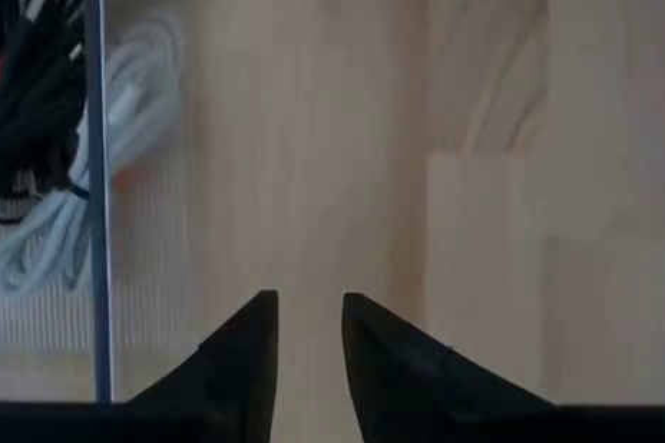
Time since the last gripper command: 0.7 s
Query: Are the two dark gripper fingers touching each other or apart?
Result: Apart
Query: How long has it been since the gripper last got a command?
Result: 0.7 s
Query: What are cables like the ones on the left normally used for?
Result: Carrying power or data between devices
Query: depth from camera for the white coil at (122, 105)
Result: 21.8 cm
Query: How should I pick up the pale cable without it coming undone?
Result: Grip the whole bundle near its tie
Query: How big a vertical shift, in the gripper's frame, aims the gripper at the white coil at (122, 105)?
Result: 4.0 cm up
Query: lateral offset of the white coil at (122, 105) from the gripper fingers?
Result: 8.3 cm left
